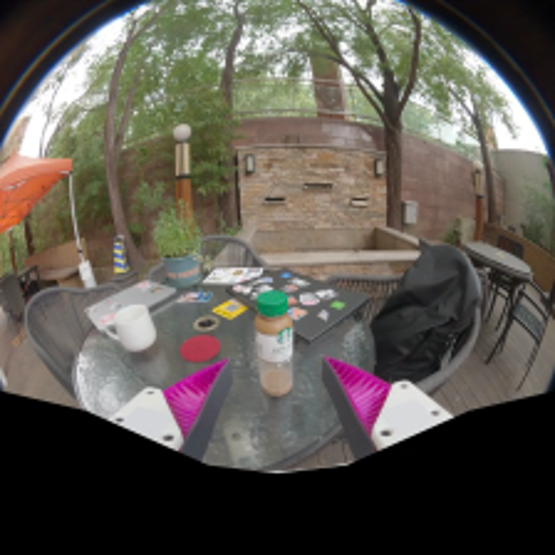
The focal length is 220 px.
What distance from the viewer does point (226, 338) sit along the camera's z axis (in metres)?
0.46

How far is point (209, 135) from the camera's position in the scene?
2350 millimetres

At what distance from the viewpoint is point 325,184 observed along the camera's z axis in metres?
3.28

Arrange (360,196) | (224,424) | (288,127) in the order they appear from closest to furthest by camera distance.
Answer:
(224,424) < (288,127) < (360,196)

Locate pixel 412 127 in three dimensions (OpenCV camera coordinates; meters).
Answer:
(2.734, -3.008, 2.888)

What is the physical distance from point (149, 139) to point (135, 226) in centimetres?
147.7

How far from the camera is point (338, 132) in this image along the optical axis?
118.12 inches

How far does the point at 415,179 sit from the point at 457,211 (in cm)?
158.2

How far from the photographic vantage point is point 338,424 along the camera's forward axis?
0.24 m

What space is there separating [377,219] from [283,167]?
1.90 meters

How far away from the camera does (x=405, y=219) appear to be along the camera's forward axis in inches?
141.21

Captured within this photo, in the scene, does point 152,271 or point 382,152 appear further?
point 382,152

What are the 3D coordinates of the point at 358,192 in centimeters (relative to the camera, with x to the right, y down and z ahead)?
(138.1, -144.3, 334.7)

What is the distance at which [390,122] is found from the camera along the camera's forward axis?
8.704 ft

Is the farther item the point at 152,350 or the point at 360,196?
the point at 360,196

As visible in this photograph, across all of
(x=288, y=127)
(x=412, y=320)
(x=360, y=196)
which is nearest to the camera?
(x=412, y=320)

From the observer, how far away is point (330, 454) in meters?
0.69

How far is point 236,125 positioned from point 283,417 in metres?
3.14

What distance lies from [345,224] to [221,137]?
95.91 inches

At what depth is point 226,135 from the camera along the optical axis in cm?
238.4

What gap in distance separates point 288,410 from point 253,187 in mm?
3401

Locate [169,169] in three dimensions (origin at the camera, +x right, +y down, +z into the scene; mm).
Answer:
(-1653, -1633, 2732)

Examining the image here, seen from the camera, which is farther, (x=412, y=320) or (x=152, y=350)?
(x=412, y=320)
